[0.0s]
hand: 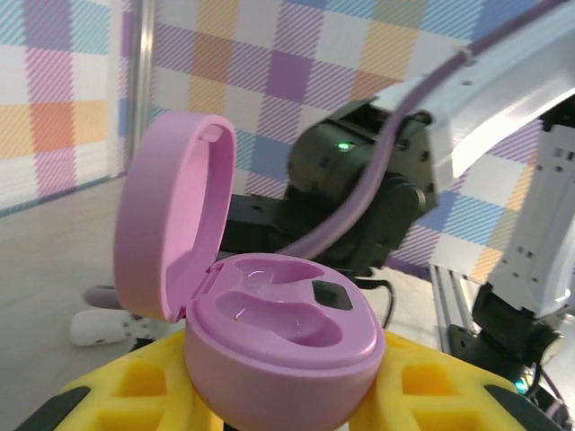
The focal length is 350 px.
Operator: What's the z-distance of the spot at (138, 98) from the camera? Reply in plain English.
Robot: The spot at (138, 98) sits 0.800 m from the camera.
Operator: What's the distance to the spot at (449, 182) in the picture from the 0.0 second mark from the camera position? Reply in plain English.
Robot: The photo places the spot at (449, 182) in the picture from the 0.0 second mark at a depth of 0.210 m.
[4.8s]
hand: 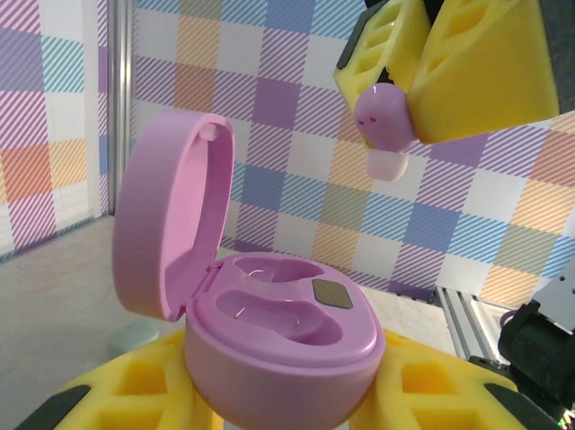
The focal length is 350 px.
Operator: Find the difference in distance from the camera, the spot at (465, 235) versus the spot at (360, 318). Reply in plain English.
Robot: Behind the spot at (360, 318), at a greater camera distance, sits the spot at (465, 235), by 0.615 m.
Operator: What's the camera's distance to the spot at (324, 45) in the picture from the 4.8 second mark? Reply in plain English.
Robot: Measured from the camera, the spot at (324, 45) in the picture from the 4.8 second mark is 0.642 m away.
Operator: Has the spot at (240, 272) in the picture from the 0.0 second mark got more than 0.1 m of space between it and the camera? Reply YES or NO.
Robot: NO
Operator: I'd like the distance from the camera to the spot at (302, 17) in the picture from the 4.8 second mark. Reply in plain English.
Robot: The distance between the lens and the spot at (302, 17) in the picture from the 4.8 second mark is 0.636 m.
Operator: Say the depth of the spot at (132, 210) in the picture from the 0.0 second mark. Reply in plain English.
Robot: The z-distance from the camera to the spot at (132, 210) in the picture from the 0.0 second mark is 0.060 m.
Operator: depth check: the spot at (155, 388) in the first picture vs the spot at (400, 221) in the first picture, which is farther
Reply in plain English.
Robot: Comparing the spot at (155, 388) in the first picture with the spot at (400, 221) in the first picture, the object at greater depth is the spot at (400, 221) in the first picture.
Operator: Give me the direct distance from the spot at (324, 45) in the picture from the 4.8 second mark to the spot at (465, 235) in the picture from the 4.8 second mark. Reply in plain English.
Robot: The spot at (324, 45) in the picture from the 4.8 second mark and the spot at (465, 235) in the picture from the 4.8 second mark sit about 0.452 m from each other.
